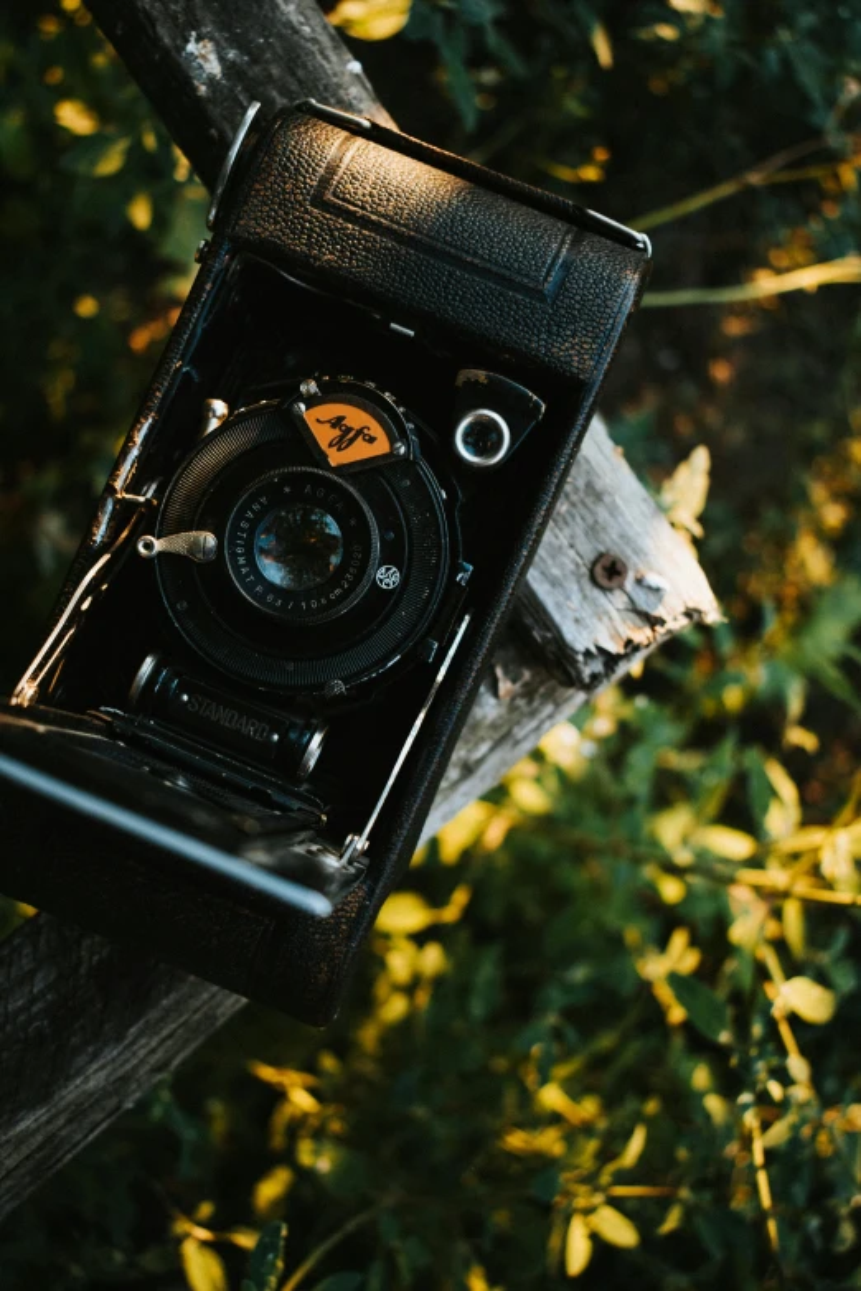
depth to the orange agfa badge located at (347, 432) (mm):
338
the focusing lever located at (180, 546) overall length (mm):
16
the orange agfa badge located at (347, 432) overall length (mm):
20
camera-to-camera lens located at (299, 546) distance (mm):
342
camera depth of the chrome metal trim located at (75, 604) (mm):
326
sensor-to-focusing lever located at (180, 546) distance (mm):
331
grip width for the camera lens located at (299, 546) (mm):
19
